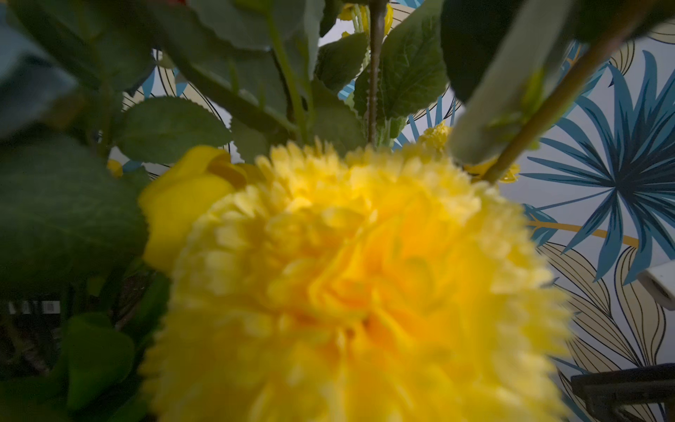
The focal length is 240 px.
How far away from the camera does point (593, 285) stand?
1.658ft

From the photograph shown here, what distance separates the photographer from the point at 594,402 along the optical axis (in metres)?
0.172

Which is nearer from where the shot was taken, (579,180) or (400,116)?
(400,116)

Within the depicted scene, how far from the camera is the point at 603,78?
0.547 meters

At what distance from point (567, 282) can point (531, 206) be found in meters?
0.185

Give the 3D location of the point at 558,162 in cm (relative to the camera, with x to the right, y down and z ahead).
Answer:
(55.8, -11.3, 59.4)

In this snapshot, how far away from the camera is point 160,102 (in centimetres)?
11.2

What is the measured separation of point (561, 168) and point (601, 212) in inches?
4.91

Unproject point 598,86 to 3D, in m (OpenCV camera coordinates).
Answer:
(0.613, -0.270, 0.551)

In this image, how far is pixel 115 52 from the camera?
0.088 meters

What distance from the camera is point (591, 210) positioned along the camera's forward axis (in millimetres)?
526

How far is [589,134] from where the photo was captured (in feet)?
1.806

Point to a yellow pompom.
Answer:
(364, 292)

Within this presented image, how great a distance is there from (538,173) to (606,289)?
0.282 metres

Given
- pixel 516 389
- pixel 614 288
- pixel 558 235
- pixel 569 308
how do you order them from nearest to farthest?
pixel 516 389 < pixel 614 288 < pixel 569 308 < pixel 558 235

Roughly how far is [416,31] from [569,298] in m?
0.699

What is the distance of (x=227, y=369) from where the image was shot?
0.146 feet

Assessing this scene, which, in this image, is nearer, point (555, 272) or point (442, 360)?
point (442, 360)
